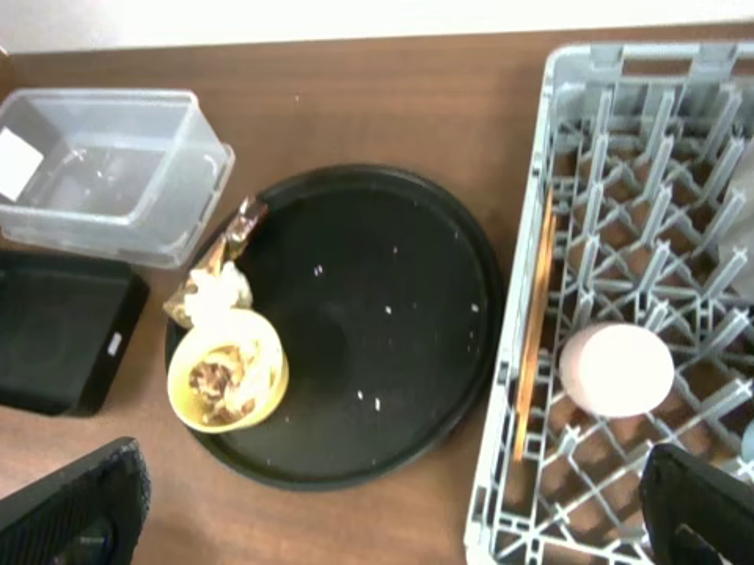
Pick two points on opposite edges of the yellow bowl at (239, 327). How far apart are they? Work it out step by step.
True size ≈ 12.0 cm
Edge pixels: (168, 391), (283, 353)
Apparent size = √((283 − 168)² + (391 − 353)²) = 121 px
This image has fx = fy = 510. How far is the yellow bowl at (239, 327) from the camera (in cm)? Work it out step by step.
Depth = focal length × true size / apparent size = 510 × 12.0 / 121 = 50.6 cm
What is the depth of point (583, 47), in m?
0.503
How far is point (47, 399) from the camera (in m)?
0.578
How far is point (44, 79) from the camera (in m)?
0.888
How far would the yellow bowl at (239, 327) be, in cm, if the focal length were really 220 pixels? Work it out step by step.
Depth = focal length × true size / apparent size = 220 × 12.0 / 121 = 21.8 cm
